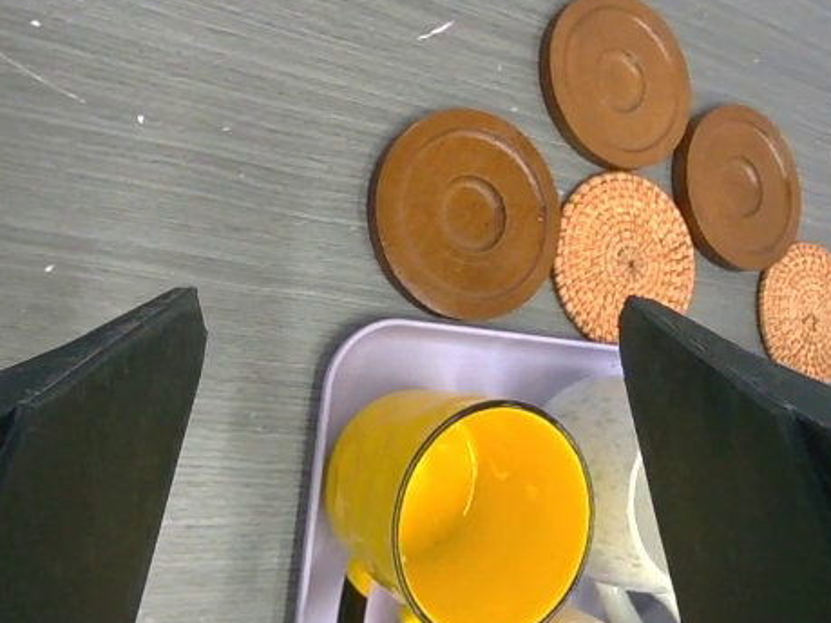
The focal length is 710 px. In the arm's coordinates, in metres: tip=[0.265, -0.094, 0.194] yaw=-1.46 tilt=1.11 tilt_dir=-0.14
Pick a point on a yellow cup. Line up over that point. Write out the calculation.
Yellow cup: at (458, 493)
Where the gripper would land: (225, 323)
Error right in the picture ≈ 0.108 m
Error up in the picture ≈ -0.076 m
Picture right, in the arm's axes = (cos(yaw), sin(yaw)) = (cos(-1.46), sin(-1.46)) = (0.111, -0.994)
Picture up, in the arm's axes = (-sin(yaw), cos(yaw)) = (0.994, 0.111)
Move = error right × picture right + error up × picture up = 0.108 × (0.111, -0.994) + (-0.076) × (0.994, 0.111) = (-0.064, -0.116) m
Target = tip + move = (0.265, -0.094) + (-0.064, -0.116) = (0.201, -0.210) m
Length of the move = √((-0.064)² + (-0.116)²) = 0.132 m
Already lined up (within 0.02 m)? 0.132 ≥ 0.02, so no
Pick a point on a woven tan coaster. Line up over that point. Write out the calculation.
Woven tan coaster: at (623, 245)
Where the gripper would land: (225, 323)
Error right in the picture ≈ 0.224 m
Error up in the picture ≈ 0.051 m
Picture right, in the arm's axes = (cos(yaw), sin(yaw)) = (cos(-1.46), sin(-1.46)) = (0.111, -0.994)
Picture up, in the arm's axes = (-sin(yaw), cos(yaw)) = (0.994, 0.111)
Move = error right × picture right + error up × picture up = 0.224 × (0.111, -0.994) + 0.051 × (0.994, 0.111) = (0.076, -0.217) m
Target = tip + move = (0.265, -0.094) + (0.076, -0.217) = (0.341, -0.311) m
Length of the move = √(0.076² + (-0.217)²) = 0.230 m
Already lined up (within 0.02 m)? 0.230 ≥ 0.02, so no
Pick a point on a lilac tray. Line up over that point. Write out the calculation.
Lilac tray: at (393, 354)
Where the gripper would land: (225, 323)
Error right in the picture ≈ 0.079 m
Error up in the picture ≈ -0.013 m
Picture right, in the arm's axes = (cos(yaw), sin(yaw)) = (cos(-1.46), sin(-1.46)) = (0.111, -0.994)
Picture up, in the arm's axes = (-sin(yaw), cos(yaw)) = (0.994, 0.111)
Move = error right × picture right + error up × picture up = 0.079 × (0.111, -0.994) + (-0.013) × (0.994, 0.111) = (-0.004, -0.080) m
Target = tip + move = (0.265, -0.094) + (-0.004, -0.080) = (0.261, -0.174) m
Length of the move = √((-0.004)² + (-0.080)²) = 0.080 m
Already lined up (within 0.02 m)? 0.080 ≥ 0.02, so no
